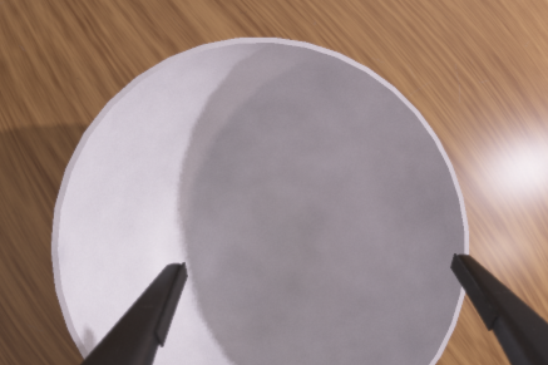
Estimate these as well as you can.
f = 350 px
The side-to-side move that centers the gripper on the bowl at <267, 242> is 2 cm left.
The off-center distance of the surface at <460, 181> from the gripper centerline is 13 cm right.
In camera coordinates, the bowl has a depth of 21 cm.
